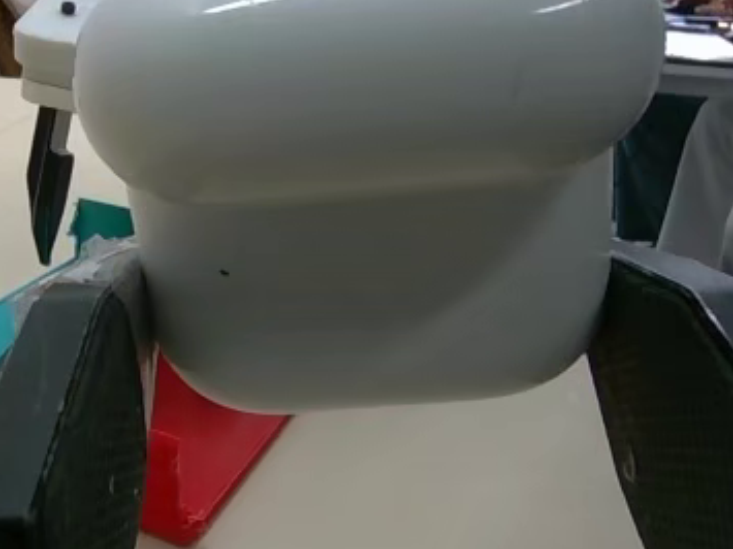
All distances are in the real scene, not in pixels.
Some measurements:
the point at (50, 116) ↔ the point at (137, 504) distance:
11.0 inches
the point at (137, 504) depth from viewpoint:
3.3 inches
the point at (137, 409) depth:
3.4 inches
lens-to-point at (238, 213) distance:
3.3 inches
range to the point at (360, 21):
2.8 inches
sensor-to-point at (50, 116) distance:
12.8 inches
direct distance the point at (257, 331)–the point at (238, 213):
0.6 inches
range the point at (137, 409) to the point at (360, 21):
1.8 inches
